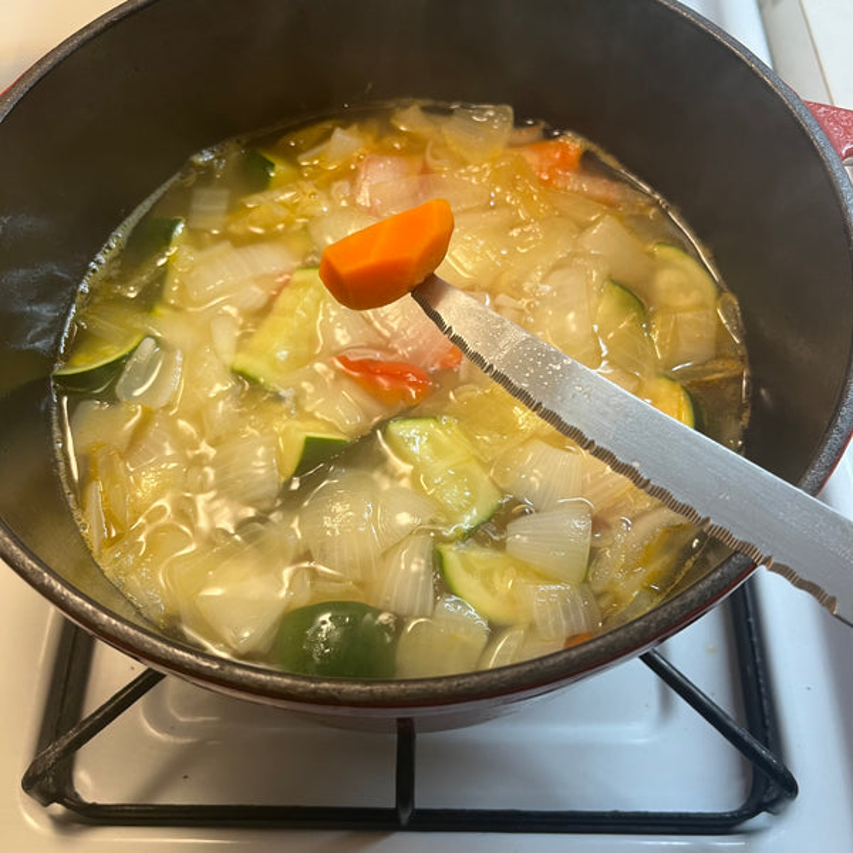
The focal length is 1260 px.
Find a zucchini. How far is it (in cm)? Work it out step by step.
Location: (285, 333)
Opposite edges: (258, 381), (317, 273)
Apparent size = sqrt((317 - 258)^2 + (381 - 273)^2) = 123 px
Actual size ≈ 4.1 cm
Depth = focal length * actual size / apparent size = 1260 * 4.1 / 123 = 42.0 cm
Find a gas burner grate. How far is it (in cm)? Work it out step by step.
Location: (404, 805)
Opposite edges: (29, 771), (779, 754)
Apparent size = sqrt((779 - 29)^2 + (771 - 754)^2) = 750 px
Actual size ≈ 21.6 cm
Depth = focal length * actual size / apparent size = 1260 * 21.6 / 750 = 36.3 cm
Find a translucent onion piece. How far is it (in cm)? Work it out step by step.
Location: (236, 269)
Opposite edges: (184, 285), (293, 253)
Apparent size = sqrt((293 - 184)^2 + (285 - 253)^2) = 114 px
Actual size ≈ 4.0 cm
Depth = focal length * actual size / apparent size = 1260 * 4.0 / 114 = 44.2 cm
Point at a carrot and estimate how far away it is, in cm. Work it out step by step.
Location: (387, 256)
Opposite edges: (329, 290), (452, 218)
Apparent size = sqrt((452 - 329)^2 + (290 - 218)^2) = 143 px
Actual size ≈ 4.0 cm
Depth = focal length * actual size / apparent size = 1260 * 4.0 / 143 = 35.2 cm
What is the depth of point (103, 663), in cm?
38.9
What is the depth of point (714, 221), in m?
0.443
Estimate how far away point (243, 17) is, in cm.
43.4
